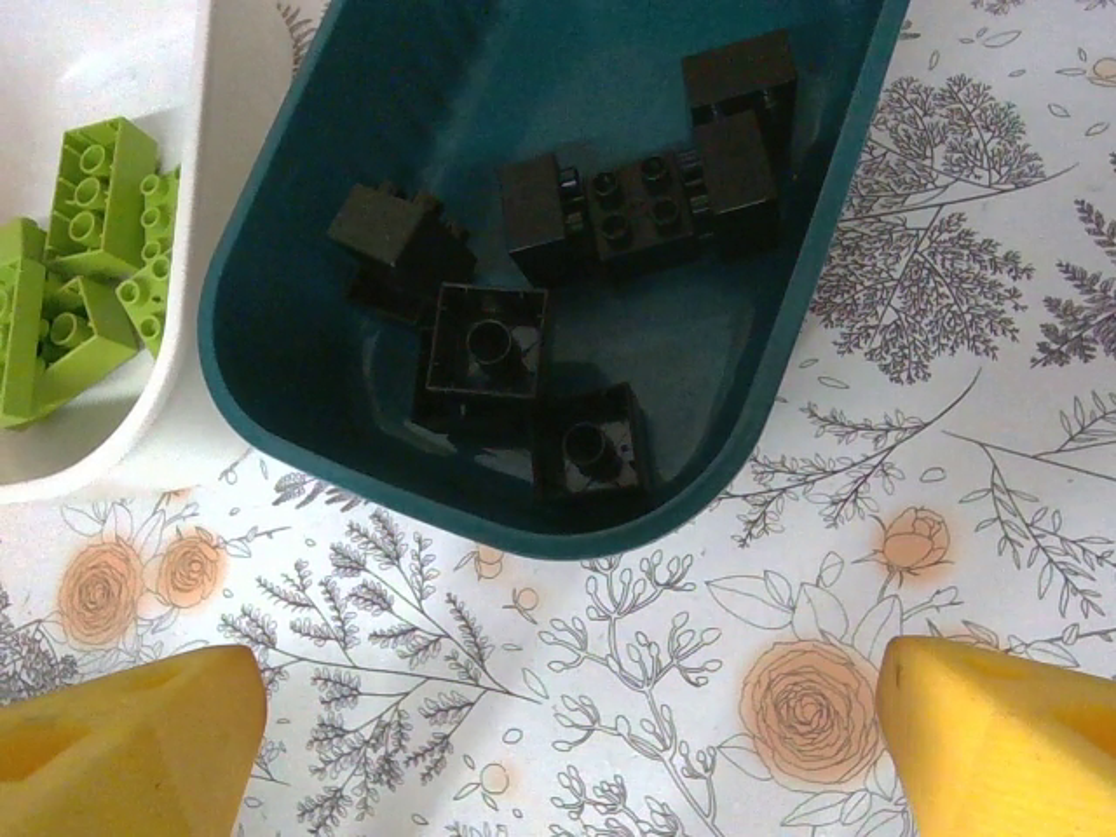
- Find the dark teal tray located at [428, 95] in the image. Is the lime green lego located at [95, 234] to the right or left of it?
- left
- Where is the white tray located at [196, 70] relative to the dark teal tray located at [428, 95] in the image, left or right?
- left
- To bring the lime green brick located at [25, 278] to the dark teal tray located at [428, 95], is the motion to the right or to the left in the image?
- right
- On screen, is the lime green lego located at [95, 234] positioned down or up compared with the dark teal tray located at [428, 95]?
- down
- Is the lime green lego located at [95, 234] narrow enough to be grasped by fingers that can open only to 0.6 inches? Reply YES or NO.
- NO
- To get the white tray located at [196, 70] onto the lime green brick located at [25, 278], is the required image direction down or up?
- down
